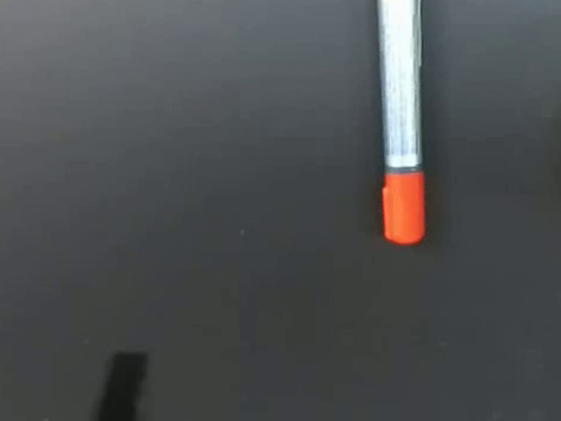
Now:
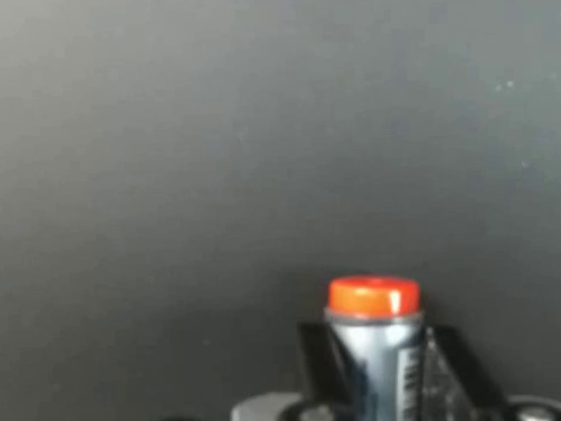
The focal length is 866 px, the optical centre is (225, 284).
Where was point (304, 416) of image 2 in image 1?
on the gripper
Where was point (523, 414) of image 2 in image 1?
on the gripper
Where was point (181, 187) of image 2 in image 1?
out of view
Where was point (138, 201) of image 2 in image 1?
out of view
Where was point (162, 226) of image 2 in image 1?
out of view
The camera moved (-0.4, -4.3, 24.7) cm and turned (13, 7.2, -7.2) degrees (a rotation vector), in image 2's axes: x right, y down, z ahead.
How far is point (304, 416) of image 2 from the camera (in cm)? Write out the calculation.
Match in image 1: it moves with the camera, so can't triangulate
Depth by eye ≈ 12.8 cm
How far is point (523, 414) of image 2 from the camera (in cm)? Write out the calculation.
Match in image 1: it moves with the camera, so can't triangulate
Depth by eye ≈ 12.9 cm
